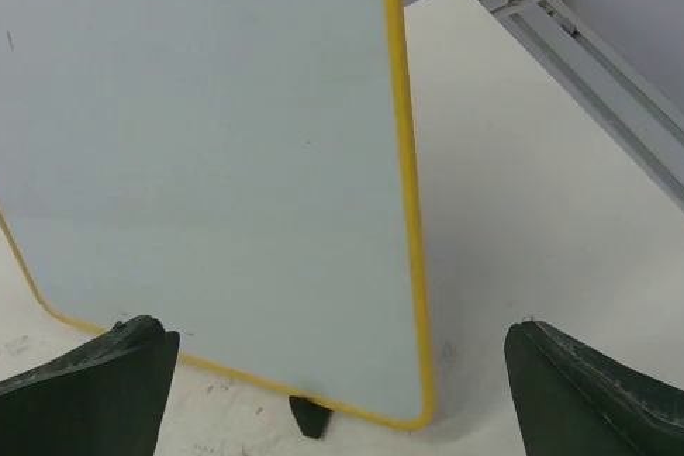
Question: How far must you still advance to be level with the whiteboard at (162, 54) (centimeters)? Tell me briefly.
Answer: About 18.0 cm, forward only.

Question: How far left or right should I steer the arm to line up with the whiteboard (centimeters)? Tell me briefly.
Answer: My estimate is 8.7 cm to the left.

